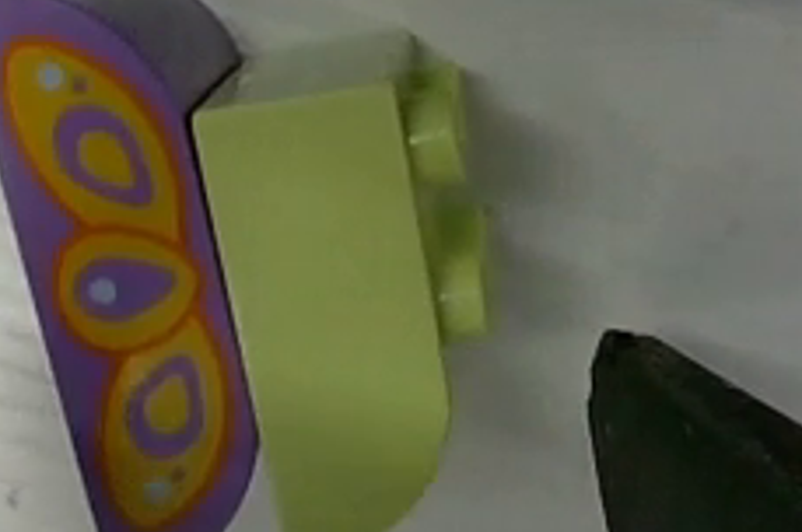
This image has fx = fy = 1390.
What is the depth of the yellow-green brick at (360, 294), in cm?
13.3
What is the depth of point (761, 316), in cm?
15.7
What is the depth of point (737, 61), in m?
0.150
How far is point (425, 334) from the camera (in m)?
0.131
